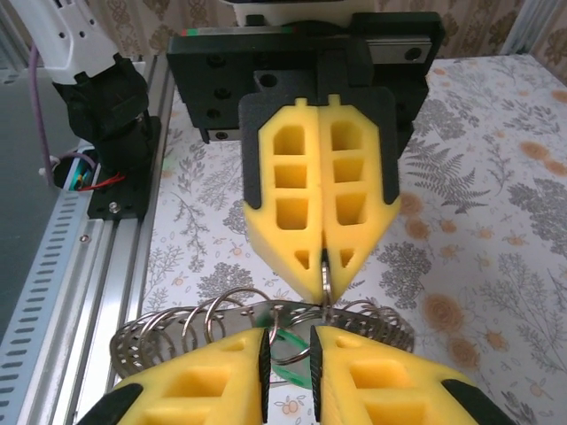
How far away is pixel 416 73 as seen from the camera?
14.1 centimetres

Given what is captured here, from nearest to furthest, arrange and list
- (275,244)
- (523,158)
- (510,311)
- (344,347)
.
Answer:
(344,347), (275,244), (510,311), (523,158)

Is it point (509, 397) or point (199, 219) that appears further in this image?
point (199, 219)

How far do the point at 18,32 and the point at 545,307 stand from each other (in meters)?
0.902

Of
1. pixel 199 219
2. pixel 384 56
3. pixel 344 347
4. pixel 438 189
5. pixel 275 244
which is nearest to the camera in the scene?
pixel 344 347

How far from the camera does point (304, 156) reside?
11.1cm

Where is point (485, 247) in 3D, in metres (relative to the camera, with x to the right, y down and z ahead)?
(0.234, 0.042, 0.404)

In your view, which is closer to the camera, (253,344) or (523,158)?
(253,344)

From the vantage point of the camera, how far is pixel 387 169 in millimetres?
112

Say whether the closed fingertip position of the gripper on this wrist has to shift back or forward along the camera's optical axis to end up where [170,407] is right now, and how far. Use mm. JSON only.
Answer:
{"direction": "back", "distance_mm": 35}

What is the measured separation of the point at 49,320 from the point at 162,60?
20.50 inches

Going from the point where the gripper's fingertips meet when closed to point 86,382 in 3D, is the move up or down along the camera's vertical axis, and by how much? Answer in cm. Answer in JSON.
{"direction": "down", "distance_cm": 12.0}

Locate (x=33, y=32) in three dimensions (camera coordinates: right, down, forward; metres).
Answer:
(-0.242, -0.172, 0.328)

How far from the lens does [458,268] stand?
15.21 inches

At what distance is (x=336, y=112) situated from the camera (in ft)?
0.370

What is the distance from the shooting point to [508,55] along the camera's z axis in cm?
69.2

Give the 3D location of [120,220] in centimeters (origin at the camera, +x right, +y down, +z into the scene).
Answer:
(-20.8, 1.1, 43.1)

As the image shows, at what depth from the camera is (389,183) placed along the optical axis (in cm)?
11.1

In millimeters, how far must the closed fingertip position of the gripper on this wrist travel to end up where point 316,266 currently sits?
25

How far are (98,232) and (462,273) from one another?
42.8 centimetres

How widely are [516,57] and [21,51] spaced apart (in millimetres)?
956

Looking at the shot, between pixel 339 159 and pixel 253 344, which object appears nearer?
pixel 253 344

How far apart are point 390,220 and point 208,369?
7.0 cm

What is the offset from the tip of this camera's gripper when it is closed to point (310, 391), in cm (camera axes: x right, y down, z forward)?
(2.1, 12.5, 21.5)

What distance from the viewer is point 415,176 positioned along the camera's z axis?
477mm

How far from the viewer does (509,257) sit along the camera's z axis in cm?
39.6

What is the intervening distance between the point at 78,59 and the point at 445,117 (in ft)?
1.696
